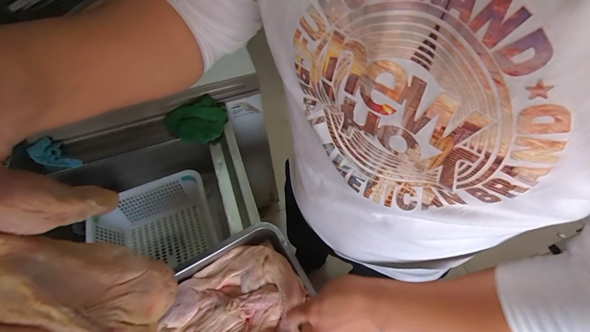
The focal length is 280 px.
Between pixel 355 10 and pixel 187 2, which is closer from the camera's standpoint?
pixel 355 10

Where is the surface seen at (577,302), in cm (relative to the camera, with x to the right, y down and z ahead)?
(22.4, 10.9, 22.1)

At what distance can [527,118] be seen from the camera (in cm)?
14.2

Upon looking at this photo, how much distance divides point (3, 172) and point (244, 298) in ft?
1.26

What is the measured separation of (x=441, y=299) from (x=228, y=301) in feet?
1.07

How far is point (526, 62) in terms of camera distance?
12.9 centimetres

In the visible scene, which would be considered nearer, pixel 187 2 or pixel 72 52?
pixel 72 52

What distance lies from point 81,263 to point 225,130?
0.57m

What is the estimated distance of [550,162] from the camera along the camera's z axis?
0.15m

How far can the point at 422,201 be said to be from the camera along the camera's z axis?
0.24 meters

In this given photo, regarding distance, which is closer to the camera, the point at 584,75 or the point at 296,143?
the point at 584,75

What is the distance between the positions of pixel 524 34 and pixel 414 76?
0.06 metres

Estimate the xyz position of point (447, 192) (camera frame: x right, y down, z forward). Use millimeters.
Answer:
(122, 21, 223)

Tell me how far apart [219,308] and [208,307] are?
19 millimetres

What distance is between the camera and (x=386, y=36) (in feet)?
0.56

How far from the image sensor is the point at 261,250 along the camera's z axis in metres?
0.52

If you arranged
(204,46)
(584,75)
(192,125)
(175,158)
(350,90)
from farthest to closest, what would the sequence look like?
1. (175,158)
2. (192,125)
3. (204,46)
4. (350,90)
5. (584,75)

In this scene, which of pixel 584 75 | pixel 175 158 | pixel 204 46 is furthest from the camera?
pixel 175 158

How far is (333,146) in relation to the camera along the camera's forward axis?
266mm

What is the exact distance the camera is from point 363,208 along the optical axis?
0.28m

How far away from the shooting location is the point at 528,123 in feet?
0.47

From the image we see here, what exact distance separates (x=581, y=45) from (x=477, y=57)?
0.04m

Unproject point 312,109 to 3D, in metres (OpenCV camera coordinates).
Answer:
(0.017, -0.054, 0.269)
